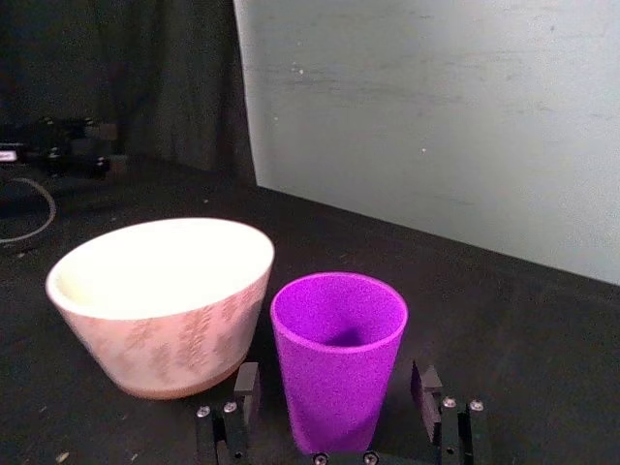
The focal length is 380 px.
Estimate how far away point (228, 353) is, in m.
0.23
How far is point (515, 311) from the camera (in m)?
0.33
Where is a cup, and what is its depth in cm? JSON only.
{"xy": [339, 322], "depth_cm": 22.1}
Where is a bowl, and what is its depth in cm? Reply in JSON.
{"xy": [160, 297], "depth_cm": 29.7}
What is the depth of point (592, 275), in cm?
64.1
